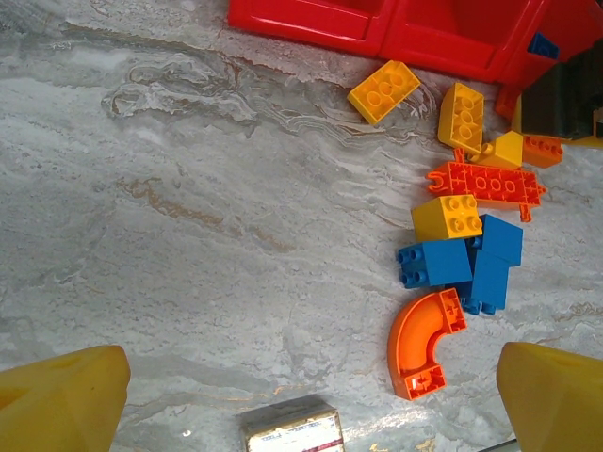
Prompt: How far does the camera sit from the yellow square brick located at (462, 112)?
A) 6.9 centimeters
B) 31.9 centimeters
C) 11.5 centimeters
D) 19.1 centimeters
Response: B

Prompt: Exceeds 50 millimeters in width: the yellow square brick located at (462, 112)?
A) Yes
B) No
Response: B

